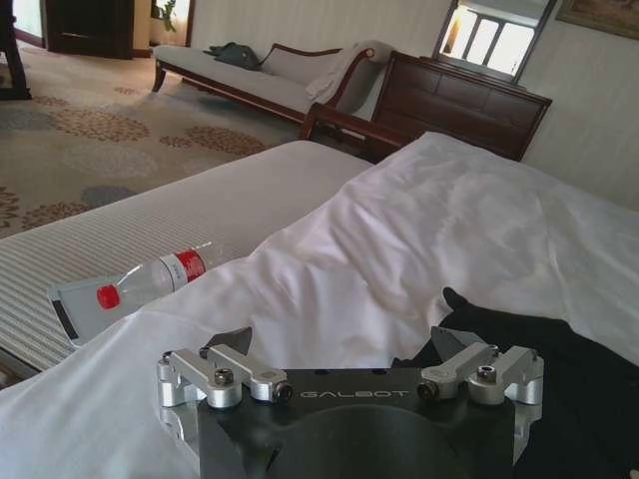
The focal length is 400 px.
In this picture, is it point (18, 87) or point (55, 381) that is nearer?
point (55, 381)

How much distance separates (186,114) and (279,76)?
0.952 metres

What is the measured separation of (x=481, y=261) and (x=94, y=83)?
11.153 ft

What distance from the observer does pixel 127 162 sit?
6.673 ft

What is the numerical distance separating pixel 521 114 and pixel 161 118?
2499 millimetres

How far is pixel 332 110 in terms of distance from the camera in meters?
1.682

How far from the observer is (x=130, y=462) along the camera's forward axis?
0.219 metres

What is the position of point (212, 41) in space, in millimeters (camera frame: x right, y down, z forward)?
(-1023, -1916, 3703)

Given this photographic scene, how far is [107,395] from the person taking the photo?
0.826 ft

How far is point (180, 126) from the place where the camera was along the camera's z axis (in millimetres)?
2750

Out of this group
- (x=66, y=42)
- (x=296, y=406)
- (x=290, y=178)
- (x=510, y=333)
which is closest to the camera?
(x=296, y=406)

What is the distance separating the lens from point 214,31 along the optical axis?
366.2cm

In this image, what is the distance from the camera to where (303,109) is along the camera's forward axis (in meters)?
2.880

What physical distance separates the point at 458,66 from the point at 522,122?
732 millimetres

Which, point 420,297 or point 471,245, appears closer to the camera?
point 420,297

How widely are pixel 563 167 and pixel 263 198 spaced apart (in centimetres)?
291.6

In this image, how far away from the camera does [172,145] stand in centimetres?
239.6

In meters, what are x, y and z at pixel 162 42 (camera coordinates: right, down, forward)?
(-1.836, -2.341, 4.543)

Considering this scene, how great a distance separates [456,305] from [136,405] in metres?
0.335

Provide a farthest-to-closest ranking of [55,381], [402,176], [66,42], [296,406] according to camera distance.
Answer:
1. [66,42]
2. [402,176]
3. [55,381]
4. [296,406]

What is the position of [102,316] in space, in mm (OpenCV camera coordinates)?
(-297, 100, 534)

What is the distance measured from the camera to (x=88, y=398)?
0.248m

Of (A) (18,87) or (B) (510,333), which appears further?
(A) (18,87)
